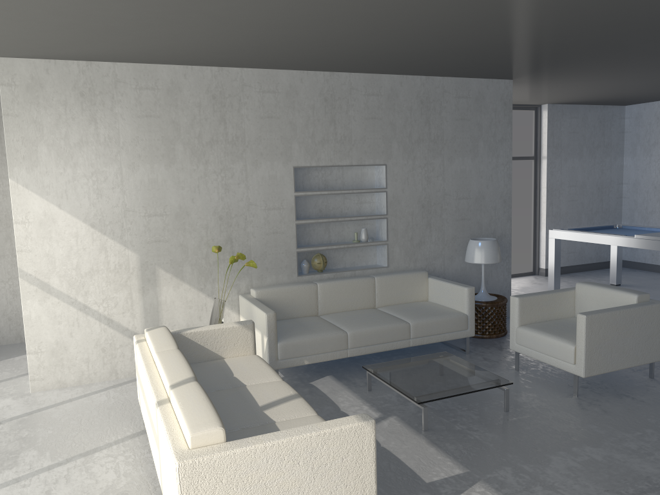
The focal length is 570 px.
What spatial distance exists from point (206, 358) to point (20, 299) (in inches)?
118

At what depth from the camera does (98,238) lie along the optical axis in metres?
4.47

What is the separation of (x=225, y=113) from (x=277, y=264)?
1.37m

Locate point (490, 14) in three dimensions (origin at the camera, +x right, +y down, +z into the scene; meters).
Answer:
(0.95, -1.38, 3.39)

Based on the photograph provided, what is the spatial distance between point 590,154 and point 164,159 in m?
6.60

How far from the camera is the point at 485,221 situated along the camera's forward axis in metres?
5.92

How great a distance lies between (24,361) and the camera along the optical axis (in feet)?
17.0

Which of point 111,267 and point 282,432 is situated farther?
point 111,267

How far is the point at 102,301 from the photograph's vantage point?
178 inches

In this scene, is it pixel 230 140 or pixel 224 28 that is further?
pixel 230 140

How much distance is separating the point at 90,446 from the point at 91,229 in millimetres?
1714

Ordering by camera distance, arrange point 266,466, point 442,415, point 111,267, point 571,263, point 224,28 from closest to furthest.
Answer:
point 266,466 → point 224,28 → point 442,415 → point 111,267 → point 571,263

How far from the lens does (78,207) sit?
4.39 meters

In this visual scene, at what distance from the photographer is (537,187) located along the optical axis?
27.7ft

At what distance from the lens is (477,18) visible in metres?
3.46

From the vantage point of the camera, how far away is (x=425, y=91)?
549cm

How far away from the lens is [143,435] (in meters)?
3.60

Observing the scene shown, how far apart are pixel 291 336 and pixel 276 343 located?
0.14 meters

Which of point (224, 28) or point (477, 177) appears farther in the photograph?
point (477, 177)

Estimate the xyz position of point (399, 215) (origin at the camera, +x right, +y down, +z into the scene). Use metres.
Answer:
(0.67, -0.31, 5.52)

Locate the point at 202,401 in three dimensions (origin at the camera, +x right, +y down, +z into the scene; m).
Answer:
(-0.54, 0.65, 2.41)

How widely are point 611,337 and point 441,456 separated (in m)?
1.62

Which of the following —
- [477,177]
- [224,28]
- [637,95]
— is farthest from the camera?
[637,95]
